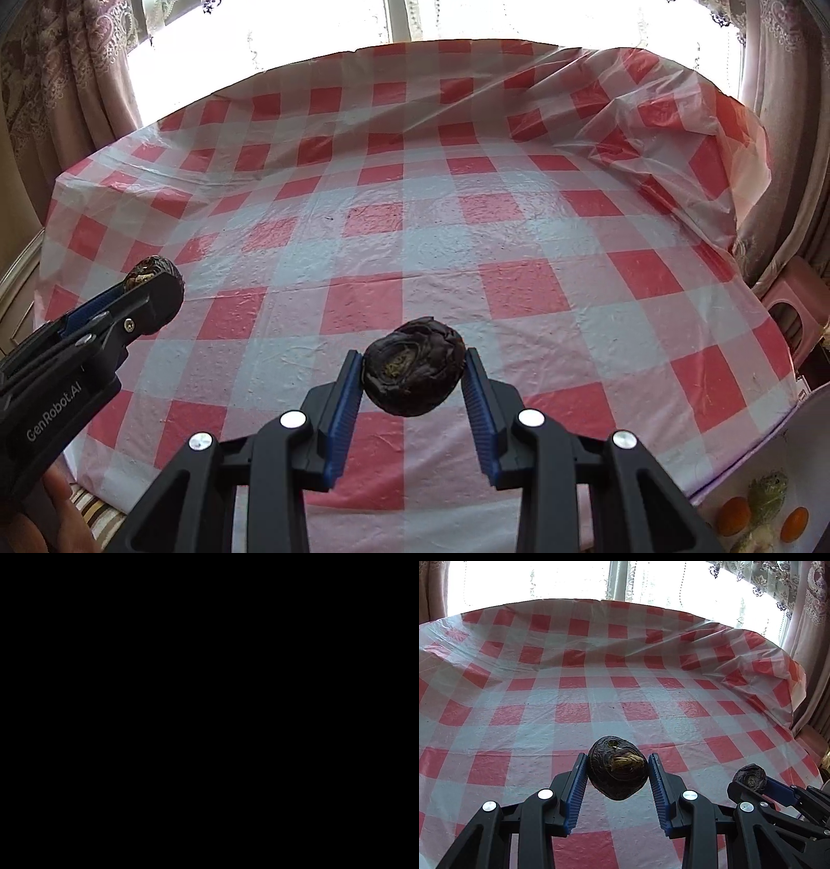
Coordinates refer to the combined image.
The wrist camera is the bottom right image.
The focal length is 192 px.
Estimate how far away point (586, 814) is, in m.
0.171
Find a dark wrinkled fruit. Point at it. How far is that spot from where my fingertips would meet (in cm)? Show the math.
Where the fingertips would meet: at (618, 762), depth ≈ 13.1 cm
Dark wrinkled fruit: at (617, 771), depth ≈ 10.4 cm
Ahead = object depth - fingertip depth = 10.4 - 13.1 = -2.7 cm
Right of the fingertips ≈ -0.1 cm
Down from the fingertips ≈ -0.1 cm
Total distance = sqrt(ahead^2 + right^2 + down^2) = sqrt((-2.7)^2 + (-0.1)^2 + (-0.1)^2) = 2.7 cm
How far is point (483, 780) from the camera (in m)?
0.178
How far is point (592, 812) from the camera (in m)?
0.174
